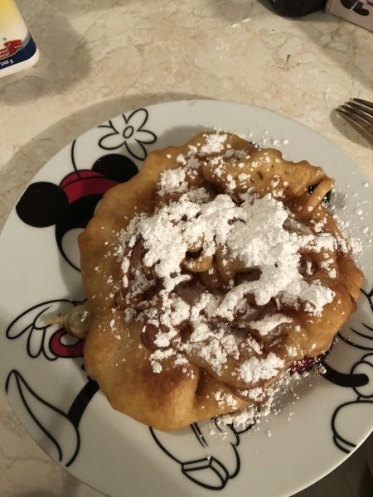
[INFO] the spot at pixel (230, 159) camera depth: 467 mm
[INFO] the funnel cake @ (210, 279) depth (from camera): 444 mm
[INFO] camera range to the spot at pixel (27, 112): 567 mm
[INFO] the spot at pixel (208, 329) camera depth: 425 mm
[INFO] the spot at pixel (192, 71) depth value: 581 mm
[INFO] the funnel cake @ (210, 279) → the spot at pixel (192, 71) length: 209 mm
